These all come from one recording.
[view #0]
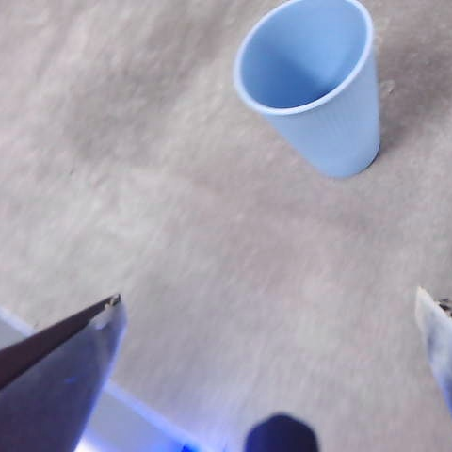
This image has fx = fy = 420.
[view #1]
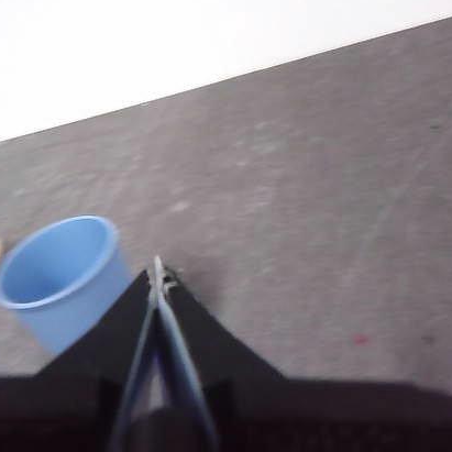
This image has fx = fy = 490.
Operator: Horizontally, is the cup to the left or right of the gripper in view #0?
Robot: right
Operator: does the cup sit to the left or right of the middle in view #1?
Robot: left
